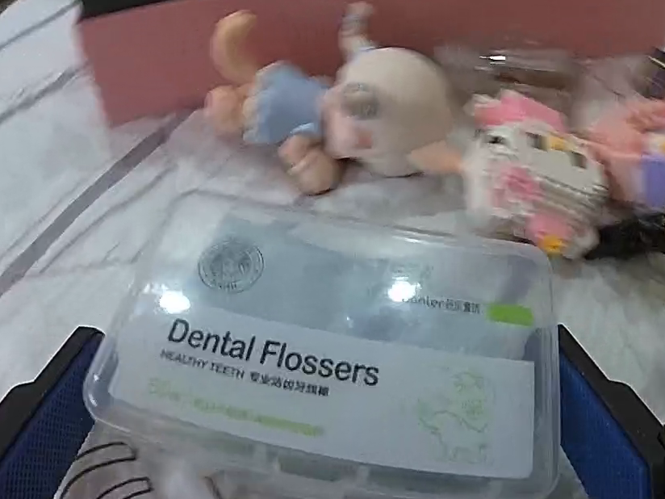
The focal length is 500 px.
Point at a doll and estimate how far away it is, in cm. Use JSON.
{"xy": [388, 113], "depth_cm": 14.0}
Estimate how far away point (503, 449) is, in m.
0.074
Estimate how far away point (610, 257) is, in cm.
13.0
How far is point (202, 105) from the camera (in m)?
0.184
